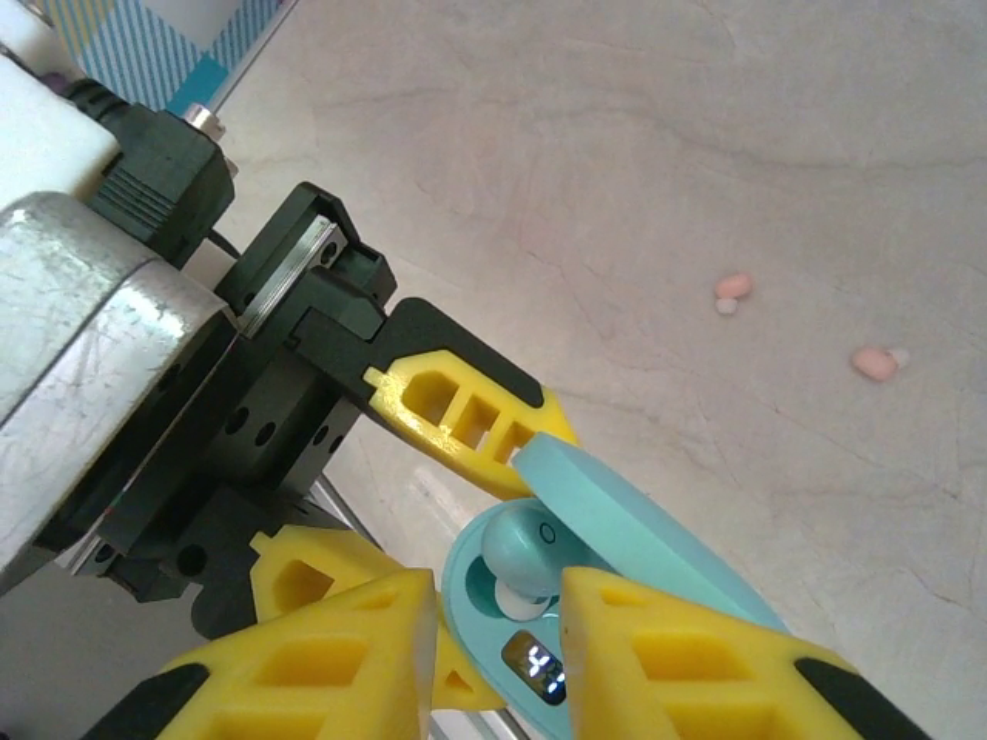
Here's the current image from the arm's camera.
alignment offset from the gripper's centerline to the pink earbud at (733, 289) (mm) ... 147 right / 44 down
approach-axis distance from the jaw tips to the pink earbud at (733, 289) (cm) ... 28.5
